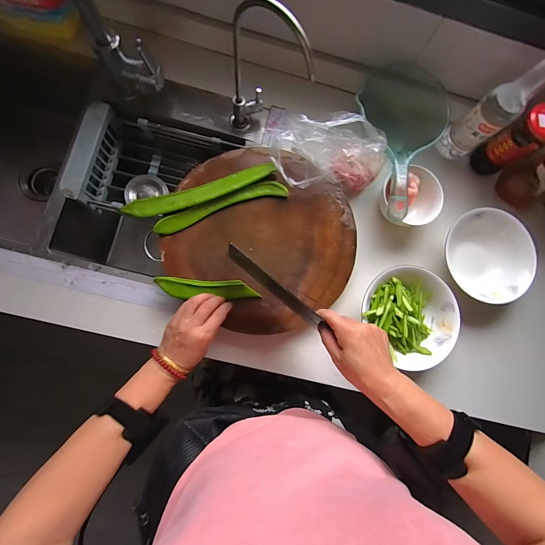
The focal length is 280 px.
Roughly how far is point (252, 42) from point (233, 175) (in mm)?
257

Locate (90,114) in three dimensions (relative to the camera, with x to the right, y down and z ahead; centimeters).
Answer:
(-33.9, -29.5, 51.6)

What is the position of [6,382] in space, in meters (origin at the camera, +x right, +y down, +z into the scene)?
(-1.533, 0.632, 1.599)

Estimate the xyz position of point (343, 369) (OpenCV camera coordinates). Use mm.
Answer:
(87, 119, 343)

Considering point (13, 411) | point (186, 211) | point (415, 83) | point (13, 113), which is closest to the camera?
point (186, 211)

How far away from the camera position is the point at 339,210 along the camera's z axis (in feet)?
1.678

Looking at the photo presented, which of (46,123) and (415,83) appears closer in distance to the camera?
(415,83)

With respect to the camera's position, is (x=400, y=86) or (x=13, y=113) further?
(x=13, y=113)

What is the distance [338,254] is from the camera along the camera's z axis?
0.501 m

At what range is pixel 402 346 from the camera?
49.2 centimetres

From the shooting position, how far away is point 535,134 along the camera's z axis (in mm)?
455

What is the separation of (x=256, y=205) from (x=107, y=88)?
1.215ft

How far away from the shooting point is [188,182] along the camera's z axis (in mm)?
486

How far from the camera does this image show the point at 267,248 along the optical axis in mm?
488

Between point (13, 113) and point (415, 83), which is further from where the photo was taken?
point (13, 113)

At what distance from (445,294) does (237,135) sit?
49.6 centimetres

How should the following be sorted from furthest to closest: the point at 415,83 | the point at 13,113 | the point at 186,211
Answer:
the point at 13,113 → the point at 415,83 → the point at 186,211

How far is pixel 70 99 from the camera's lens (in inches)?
29.13

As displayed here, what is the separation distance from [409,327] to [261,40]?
58.3 cm

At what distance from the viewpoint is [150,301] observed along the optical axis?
49.4 cm

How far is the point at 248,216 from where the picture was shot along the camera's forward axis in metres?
0.490

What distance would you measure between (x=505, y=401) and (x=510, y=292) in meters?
0.300

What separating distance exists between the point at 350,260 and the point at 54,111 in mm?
853
